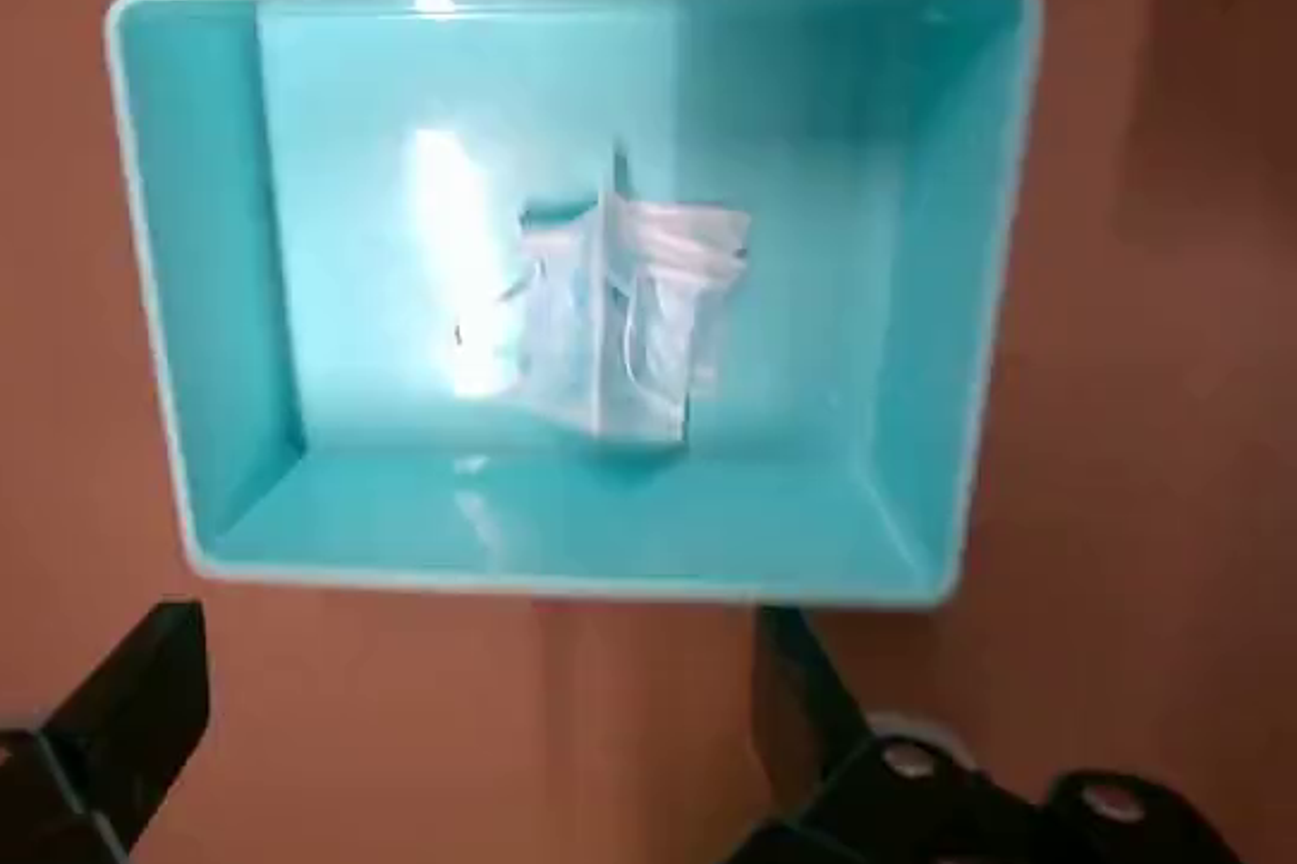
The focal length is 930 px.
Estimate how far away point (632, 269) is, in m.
0.44
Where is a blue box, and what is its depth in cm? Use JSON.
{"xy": [202, 357], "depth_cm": 40.5}
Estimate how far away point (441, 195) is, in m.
0.44
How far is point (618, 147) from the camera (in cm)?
42.8
